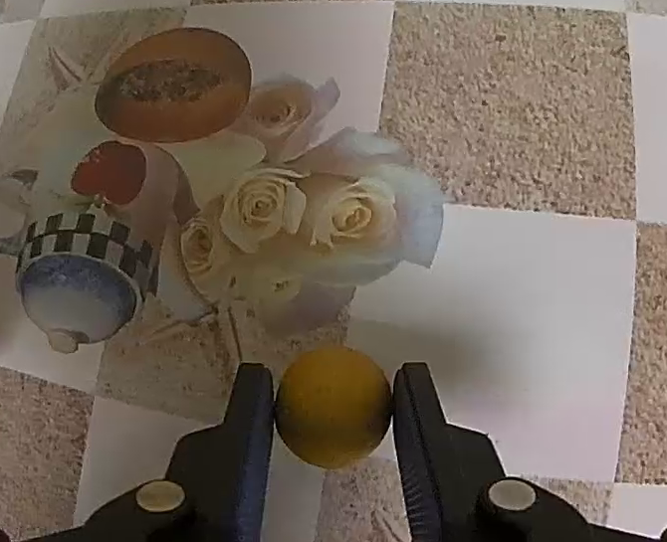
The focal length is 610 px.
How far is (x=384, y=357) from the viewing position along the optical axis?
14.1 centimetres

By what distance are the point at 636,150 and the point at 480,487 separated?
0.098 meters

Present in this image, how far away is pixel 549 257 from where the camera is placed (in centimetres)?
13.8

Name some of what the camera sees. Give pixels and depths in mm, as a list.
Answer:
- table (509,99): 149 mm

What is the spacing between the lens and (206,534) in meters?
0.076

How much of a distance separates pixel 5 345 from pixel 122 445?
0.172 ft

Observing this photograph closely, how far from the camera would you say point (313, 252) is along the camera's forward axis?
15.1 centimetres

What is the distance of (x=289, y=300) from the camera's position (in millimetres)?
150

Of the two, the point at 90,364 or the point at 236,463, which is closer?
the point at 236,463

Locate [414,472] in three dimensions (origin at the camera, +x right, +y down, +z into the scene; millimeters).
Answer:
(14, 34, 98)

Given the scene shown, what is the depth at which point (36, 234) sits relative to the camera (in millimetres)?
173

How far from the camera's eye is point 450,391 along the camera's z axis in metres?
0.136

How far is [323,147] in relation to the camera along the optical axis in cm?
15.8

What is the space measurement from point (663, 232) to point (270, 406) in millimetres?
99

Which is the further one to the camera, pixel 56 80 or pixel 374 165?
pixel 56 80

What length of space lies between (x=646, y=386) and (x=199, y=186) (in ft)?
0.411

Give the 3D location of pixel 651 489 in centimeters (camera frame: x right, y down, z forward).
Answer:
(7.2, 5.1, 12.0)

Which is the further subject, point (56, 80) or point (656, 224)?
point (56, 80)
